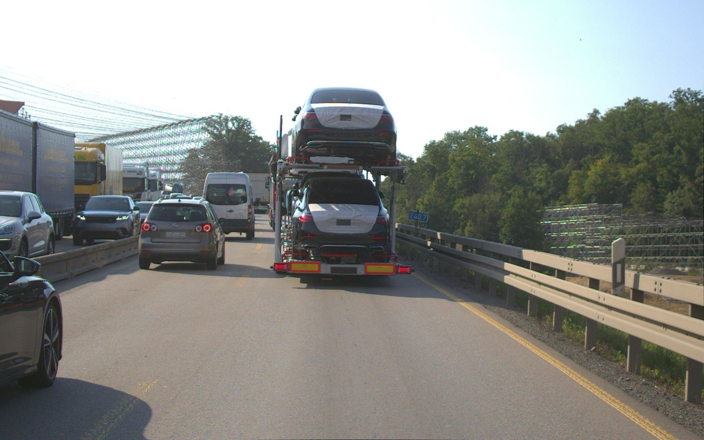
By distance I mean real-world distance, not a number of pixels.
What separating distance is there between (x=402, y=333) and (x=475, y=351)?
1.67 metres

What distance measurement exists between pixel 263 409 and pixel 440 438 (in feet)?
5.22

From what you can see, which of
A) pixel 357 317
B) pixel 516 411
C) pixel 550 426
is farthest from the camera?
pixel 357 317

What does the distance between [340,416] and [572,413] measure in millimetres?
1727

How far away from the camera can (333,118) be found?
2249cm

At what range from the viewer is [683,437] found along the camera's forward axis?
8.27 m

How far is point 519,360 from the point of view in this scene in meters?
12.4

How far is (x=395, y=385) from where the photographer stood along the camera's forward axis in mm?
10439

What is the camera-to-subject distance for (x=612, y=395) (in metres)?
10.1

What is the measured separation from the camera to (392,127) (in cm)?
2256

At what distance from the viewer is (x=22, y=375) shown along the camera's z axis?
8983mm

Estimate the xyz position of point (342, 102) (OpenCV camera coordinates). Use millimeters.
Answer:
(-132, -2048, 22830)

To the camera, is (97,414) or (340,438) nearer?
(340,438)

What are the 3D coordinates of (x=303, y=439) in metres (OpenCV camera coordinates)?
(-0.30, 1.43, 8.12)

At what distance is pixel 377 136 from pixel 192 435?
14.7 meters

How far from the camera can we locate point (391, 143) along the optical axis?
22.5 metres

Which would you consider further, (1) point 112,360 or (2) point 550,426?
(1) point 112,360

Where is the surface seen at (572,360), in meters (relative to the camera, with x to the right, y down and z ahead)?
(2.20, 1.43, 12.41)

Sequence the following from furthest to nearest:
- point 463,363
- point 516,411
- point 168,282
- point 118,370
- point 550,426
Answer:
point 168,282, point 463,363, point 118,370, point 516,411, point 550,426

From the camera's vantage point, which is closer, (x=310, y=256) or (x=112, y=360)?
(x=112, y=360)

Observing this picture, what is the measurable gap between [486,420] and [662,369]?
484 cm

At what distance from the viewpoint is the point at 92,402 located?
30.9 feet

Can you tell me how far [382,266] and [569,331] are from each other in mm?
6880
